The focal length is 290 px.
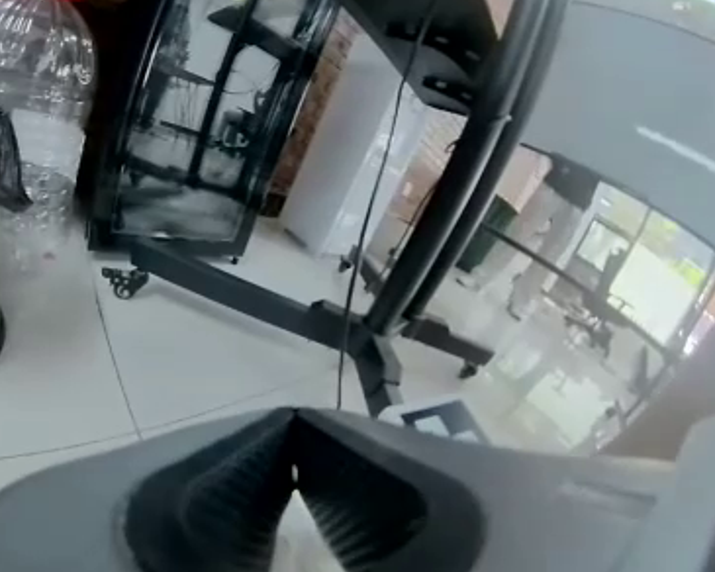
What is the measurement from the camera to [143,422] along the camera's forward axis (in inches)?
11.21

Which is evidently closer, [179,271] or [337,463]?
[337,463]

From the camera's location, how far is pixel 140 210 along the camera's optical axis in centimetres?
45.5

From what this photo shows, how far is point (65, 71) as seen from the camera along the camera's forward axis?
22.0 centimetres

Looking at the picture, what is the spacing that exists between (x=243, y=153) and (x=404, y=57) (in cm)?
38.1

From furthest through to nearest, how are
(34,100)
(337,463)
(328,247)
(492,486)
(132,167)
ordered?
(328,247) → (132,167) → (34,100) → (337,463) → (492,486)

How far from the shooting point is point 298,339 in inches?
23.87

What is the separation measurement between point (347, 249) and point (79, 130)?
95.9 centimetres

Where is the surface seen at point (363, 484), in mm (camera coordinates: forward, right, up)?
(77, 4, -56)

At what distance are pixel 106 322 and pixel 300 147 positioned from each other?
1.026 m

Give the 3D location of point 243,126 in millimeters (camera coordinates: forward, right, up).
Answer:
(523, -220, 331)

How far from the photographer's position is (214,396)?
385mm

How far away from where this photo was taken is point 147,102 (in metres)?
0.358

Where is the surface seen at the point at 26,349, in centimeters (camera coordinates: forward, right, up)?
(22.7, -41.5, -9.5)

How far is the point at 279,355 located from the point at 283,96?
53.8 centimetres

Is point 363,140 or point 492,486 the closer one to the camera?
point 492,486

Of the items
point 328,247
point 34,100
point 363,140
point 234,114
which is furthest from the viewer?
point 328,247

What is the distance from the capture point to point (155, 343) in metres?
0.384

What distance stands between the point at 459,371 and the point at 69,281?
987mm

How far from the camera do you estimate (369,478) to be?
0.249 feet

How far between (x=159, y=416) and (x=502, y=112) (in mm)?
609

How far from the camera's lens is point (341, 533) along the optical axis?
0.084 metres

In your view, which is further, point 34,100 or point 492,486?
point 34,100
